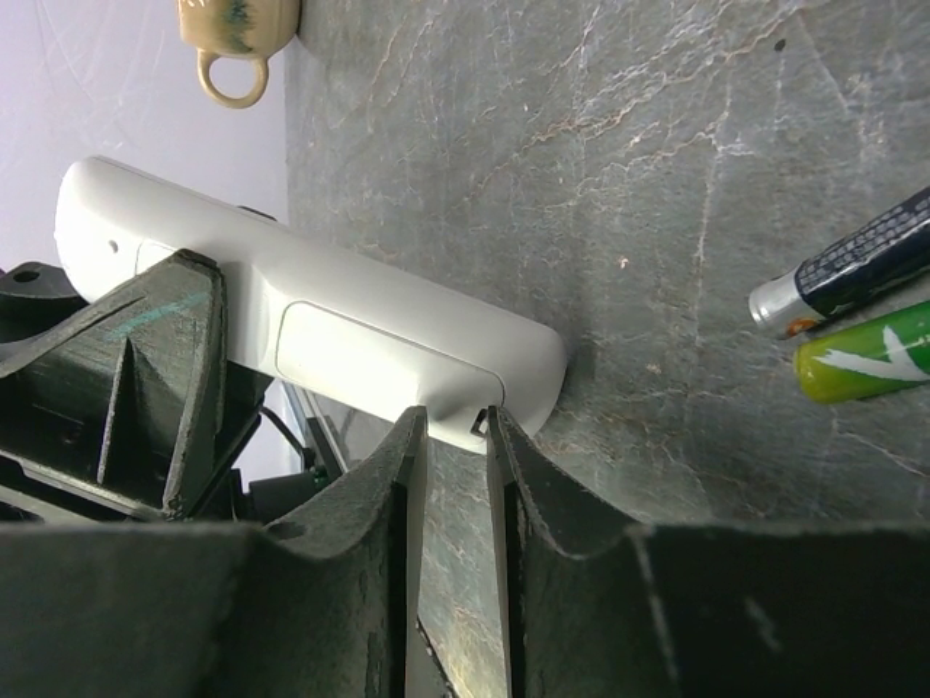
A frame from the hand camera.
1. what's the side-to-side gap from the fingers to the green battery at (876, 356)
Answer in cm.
5.8 right
